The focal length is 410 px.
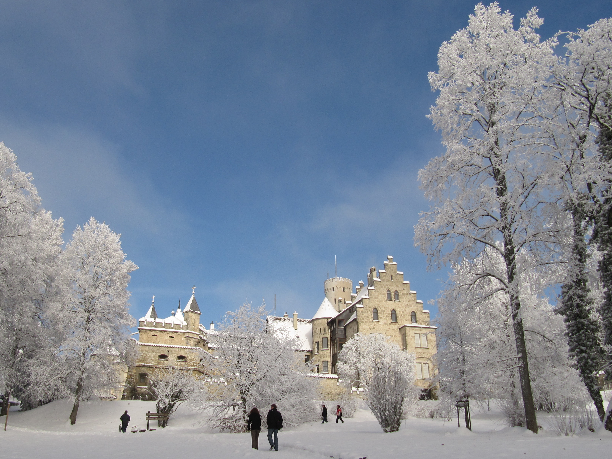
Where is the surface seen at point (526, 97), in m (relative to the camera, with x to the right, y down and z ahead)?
(6.95, -4.16, 13.64)

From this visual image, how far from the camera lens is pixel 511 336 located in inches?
863

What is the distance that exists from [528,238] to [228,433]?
16.2m

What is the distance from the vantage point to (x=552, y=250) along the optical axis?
1387 centimetres

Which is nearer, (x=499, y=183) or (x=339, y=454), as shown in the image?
(x=339, y=454)

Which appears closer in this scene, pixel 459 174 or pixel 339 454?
pixel 339 454

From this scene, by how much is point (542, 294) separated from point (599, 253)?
2.87 metres

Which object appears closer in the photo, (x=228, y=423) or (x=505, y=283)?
(x=505, y=283)

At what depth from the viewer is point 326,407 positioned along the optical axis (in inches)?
1062

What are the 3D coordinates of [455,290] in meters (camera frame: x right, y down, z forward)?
(5.63, 2.33, 15.80)

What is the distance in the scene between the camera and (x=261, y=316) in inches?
918

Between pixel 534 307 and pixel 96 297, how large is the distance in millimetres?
27675

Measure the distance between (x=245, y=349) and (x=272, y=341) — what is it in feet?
5.51

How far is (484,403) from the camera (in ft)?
107

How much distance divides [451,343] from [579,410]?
27.2 feet

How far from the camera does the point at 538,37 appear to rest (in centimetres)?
1471

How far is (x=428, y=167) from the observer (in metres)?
15.4

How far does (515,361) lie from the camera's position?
61.6 ft

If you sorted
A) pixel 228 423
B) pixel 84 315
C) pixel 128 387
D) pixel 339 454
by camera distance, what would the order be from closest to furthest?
1. pixel 339 454
2. pixel 228 423
3. pixel 84 315
4. pixel 128 387

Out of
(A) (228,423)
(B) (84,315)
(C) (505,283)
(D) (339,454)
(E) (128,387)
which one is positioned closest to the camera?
(D) (339,454)

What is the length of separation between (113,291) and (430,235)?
71.7ft

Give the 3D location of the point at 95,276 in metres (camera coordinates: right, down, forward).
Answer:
(-14.61, 3.27, 27.26)

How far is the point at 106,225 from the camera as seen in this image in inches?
1138
